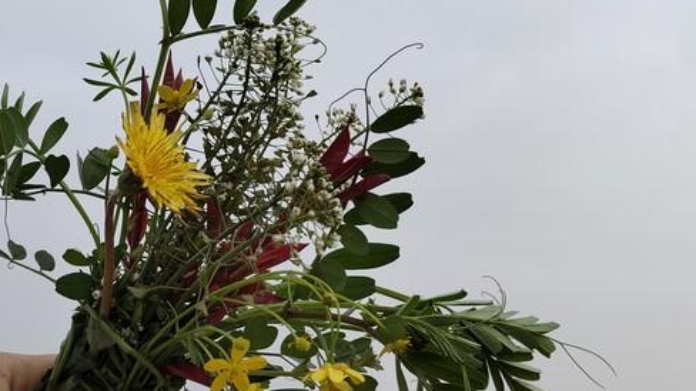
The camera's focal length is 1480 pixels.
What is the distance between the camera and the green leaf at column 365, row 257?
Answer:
Estimated at 60.9 cm.
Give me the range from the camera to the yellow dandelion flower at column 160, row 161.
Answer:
About 57.9 cm from the camera.
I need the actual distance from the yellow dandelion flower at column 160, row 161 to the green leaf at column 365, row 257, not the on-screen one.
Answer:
Somewhere around 9.6 cm.
